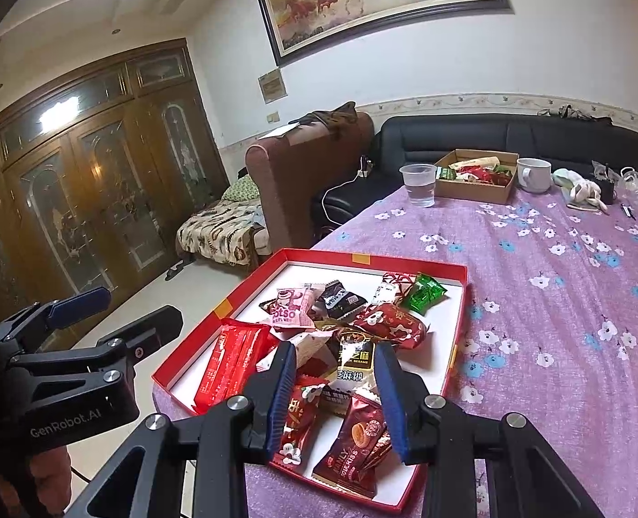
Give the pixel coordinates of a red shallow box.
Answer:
[454,324]

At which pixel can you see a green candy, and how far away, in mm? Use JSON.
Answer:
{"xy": [425, 292], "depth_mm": 287}

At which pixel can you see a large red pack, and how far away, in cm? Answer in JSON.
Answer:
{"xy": [233, 360], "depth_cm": 23.3}

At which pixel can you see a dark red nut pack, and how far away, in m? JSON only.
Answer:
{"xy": [356, 447], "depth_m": 0.146}

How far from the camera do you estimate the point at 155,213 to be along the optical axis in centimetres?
266.5

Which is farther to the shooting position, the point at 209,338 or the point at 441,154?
the point at 441,154

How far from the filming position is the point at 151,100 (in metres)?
2.33

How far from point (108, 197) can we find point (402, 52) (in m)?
2.88

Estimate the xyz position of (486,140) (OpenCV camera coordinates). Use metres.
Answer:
(0.902, -0.667, 1.237)

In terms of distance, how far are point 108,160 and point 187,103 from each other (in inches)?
44.65

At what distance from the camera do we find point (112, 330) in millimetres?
1995

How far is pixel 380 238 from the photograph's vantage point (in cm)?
44.1

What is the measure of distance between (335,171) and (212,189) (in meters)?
2.11

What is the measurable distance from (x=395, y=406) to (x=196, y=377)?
256mm

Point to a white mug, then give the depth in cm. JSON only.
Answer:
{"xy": [534, 173], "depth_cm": 44.2}

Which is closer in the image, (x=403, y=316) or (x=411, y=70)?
(x=403, y=316)

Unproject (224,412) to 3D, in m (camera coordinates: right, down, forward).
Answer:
(-0.028, 0.045, 0.070)

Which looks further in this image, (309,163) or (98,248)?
(98,248)

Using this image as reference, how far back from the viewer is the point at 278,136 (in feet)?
4.29

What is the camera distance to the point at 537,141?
103.9cm

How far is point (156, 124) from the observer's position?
8.048 feet

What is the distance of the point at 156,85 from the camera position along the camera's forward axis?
2.32 metres

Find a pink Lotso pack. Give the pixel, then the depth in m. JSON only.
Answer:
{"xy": [290, 308], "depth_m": 0.264}
